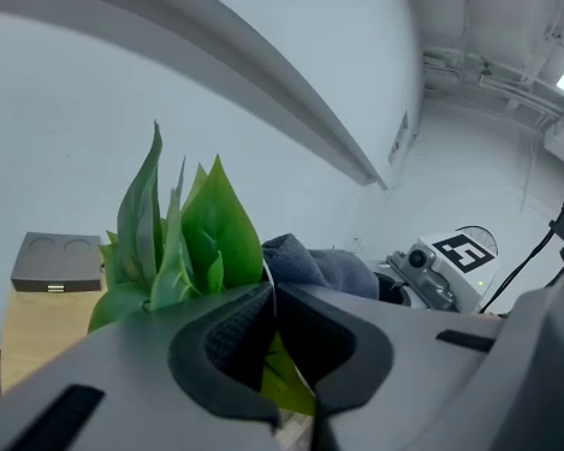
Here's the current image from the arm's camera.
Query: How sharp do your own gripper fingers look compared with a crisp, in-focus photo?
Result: Somewhat soft and blurry
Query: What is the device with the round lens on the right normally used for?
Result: Capturing images or video
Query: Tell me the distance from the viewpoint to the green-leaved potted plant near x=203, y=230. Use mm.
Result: 109
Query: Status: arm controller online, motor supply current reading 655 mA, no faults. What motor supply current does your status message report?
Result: The motor supply current is 655 mA.
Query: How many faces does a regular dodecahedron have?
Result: Twelve faces
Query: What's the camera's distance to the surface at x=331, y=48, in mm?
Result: 450
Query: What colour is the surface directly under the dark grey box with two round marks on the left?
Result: Tan
